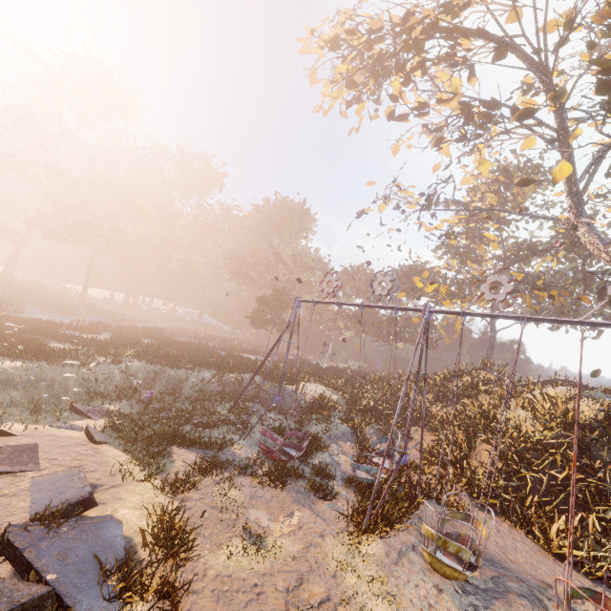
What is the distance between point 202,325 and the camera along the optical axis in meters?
76.6

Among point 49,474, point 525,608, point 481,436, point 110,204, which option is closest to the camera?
point 525,608

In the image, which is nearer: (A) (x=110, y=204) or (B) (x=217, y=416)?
(B) (x=217, y=416)

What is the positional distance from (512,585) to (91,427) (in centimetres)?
1248

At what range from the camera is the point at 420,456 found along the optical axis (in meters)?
9.66

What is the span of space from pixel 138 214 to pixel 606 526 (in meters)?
59.4

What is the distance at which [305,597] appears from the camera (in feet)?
17.9

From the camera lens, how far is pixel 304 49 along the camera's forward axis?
1762cm

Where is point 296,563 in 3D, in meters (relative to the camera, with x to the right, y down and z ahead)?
(-0.19, 5.27, 6.24)

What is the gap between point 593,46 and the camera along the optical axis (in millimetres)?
9883

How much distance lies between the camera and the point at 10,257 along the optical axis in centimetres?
5162

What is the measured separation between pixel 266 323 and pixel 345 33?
26978 millimetres

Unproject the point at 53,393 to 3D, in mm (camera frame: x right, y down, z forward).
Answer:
(-9991, 3507, 12133)

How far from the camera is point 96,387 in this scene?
14.1 meters

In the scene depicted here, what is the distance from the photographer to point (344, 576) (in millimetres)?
6156

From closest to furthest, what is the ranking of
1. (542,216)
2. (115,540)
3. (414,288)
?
(115,540) → (542,216) → (414,288)

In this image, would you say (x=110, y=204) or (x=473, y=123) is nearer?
(x=473, y=123)

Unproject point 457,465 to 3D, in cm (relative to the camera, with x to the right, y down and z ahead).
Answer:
(584, 614, 1173)

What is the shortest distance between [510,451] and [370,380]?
18.3 metres

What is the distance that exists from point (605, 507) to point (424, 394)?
6.46m

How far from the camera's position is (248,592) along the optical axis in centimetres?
532

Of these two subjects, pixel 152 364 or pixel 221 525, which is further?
pixel 152 364

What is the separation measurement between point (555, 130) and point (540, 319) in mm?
13464
